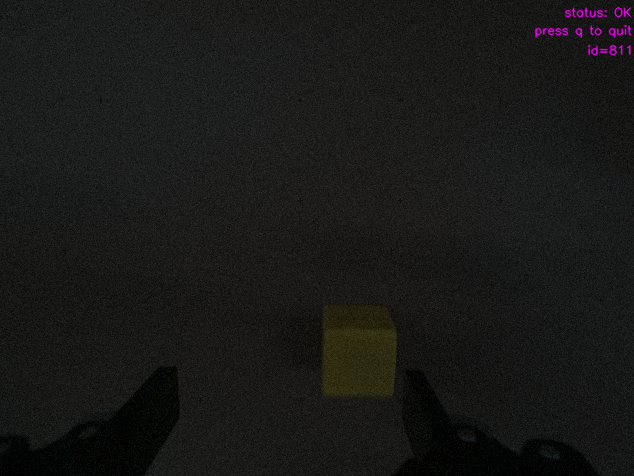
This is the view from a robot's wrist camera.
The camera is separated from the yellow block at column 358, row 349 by ten inches.
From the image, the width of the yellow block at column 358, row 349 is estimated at two inches.
